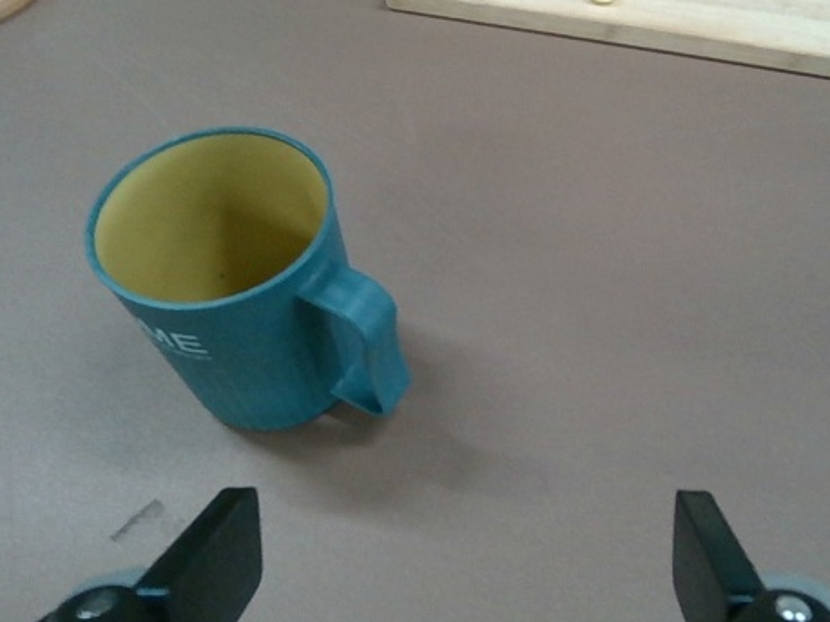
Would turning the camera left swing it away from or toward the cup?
toward
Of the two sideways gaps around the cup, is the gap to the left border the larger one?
no
